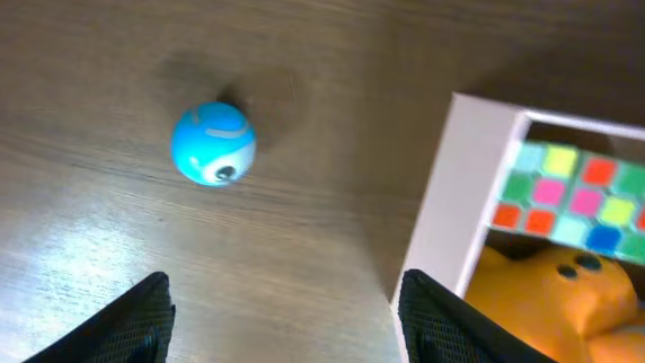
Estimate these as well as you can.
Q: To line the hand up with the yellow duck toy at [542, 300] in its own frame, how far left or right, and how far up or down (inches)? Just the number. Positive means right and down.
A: 6.2, 4.2
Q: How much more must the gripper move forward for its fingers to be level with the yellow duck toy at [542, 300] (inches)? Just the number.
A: 3.7
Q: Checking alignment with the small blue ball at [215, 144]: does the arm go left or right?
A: left
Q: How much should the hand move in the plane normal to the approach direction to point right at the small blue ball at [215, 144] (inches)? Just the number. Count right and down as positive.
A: -1.9, 1.0
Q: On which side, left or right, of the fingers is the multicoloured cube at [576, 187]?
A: right
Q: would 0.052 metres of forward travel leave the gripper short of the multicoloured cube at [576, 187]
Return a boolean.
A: True
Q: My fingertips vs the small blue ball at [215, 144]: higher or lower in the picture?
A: Lower
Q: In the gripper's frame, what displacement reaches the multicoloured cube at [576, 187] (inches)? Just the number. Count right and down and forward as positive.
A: 6.6, 1.4, 4.4
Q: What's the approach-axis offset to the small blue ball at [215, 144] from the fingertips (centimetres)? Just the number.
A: 15.0
